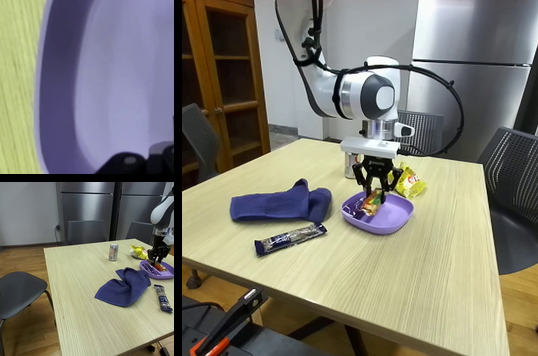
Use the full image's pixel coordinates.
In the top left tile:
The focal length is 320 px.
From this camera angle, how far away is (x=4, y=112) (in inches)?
9.13

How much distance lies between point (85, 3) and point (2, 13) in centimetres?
5.4

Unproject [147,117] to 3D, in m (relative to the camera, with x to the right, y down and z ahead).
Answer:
(0.039, 0.020, 0.206)

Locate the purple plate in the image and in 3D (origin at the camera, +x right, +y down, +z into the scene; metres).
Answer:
(128, 55), at (0.026, -0.020, 0.199)

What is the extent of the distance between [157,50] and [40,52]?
6.8cm

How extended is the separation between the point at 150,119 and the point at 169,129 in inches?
0.56

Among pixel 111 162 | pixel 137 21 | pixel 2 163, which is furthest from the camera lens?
pixel 2 163

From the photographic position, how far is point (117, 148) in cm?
21.8

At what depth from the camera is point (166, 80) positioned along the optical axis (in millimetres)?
197

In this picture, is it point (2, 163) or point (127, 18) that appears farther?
point (2, 163)

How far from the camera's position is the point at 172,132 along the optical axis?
8.05 inches

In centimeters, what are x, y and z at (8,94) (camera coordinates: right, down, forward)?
(-4.9, 0.5, 22.8)

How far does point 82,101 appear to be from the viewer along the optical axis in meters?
0.214

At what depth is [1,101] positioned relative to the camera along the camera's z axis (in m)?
0.230

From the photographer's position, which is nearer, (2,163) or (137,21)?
(137,21)

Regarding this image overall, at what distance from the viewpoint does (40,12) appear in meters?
0.208

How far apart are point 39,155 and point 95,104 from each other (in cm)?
4.6

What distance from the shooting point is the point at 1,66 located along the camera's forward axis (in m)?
0.224
